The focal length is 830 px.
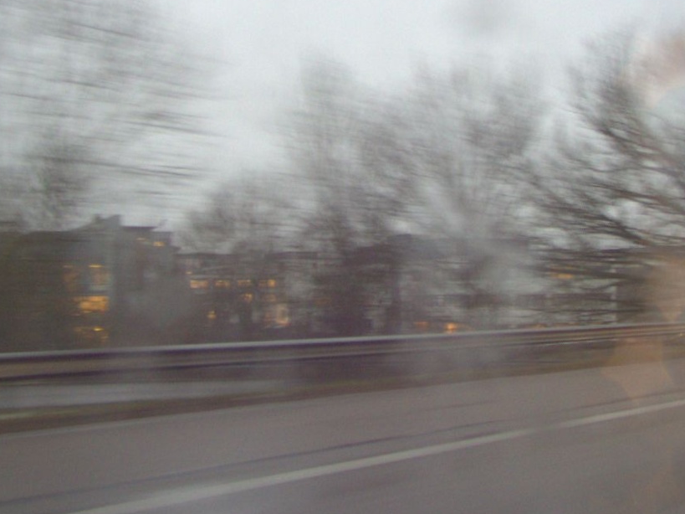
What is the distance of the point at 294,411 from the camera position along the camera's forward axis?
9.90 m

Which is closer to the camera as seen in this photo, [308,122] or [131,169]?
[131,169]

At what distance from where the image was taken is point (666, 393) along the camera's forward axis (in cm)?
1190

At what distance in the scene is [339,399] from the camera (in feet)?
35.6

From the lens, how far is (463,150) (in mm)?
29315

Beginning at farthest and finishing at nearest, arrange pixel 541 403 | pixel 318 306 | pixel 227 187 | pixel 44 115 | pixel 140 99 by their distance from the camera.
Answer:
1. pixel 227 187
2. pixel 318 306
3. pixel 140 99
4. pixel 44 115
5. pixel 541 403

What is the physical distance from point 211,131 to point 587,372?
25.3 feet

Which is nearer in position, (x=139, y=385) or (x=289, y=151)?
(x=289, y=151)

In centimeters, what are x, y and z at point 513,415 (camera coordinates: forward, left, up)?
(975, -199, -179)

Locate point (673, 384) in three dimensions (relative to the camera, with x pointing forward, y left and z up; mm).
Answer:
(12963, -5080, -1896)

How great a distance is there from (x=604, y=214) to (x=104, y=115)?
1976 cm

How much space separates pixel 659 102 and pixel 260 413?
21.1 meters

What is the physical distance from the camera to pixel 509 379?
13355 mm

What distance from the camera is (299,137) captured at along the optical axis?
71.8 feet

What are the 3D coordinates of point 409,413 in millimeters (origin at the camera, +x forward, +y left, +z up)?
(9740, -774, -1777)

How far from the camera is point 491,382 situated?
1296cm

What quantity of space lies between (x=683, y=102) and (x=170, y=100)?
19913mm

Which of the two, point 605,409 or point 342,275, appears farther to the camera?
point 342,275

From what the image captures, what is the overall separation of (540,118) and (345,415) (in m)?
17.0

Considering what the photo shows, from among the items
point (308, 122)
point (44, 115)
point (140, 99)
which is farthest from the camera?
point (308, 122)

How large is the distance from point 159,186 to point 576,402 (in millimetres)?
8742

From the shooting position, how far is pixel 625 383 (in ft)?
42.0

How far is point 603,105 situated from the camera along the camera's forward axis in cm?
2667
